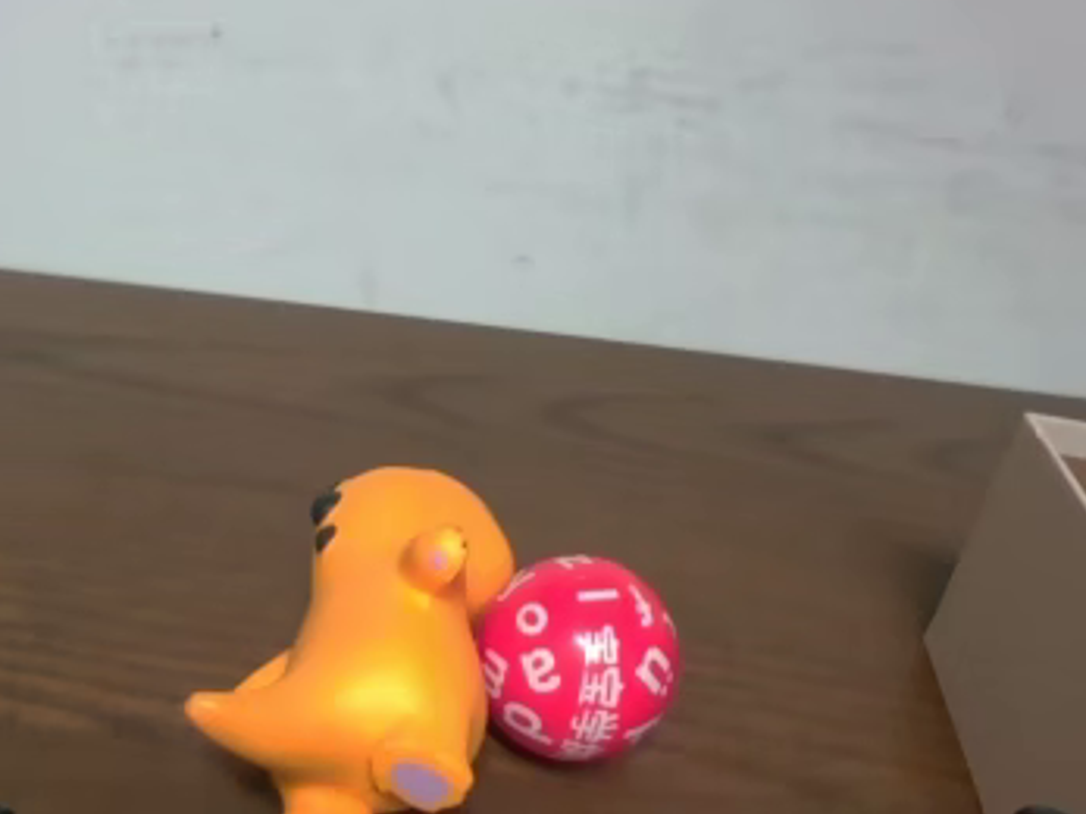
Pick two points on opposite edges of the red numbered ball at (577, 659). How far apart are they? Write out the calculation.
True span: about 5.9 cm
Opposite edges: (577, 558), (577, 759)
Apparent span = 759 - 558 = 201 px
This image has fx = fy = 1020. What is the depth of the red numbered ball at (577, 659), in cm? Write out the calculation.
Depth = focal length * true span / apparent span = 1020 * 5.9 / 201 = 29.9 cm
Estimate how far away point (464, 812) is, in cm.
30.5
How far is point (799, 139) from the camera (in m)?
0.55
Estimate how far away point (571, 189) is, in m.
0.57
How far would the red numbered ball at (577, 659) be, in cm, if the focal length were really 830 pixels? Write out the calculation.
Depth = focal length * true span / apparent span = 830 * 5.9 / 201 = 24.4 cm
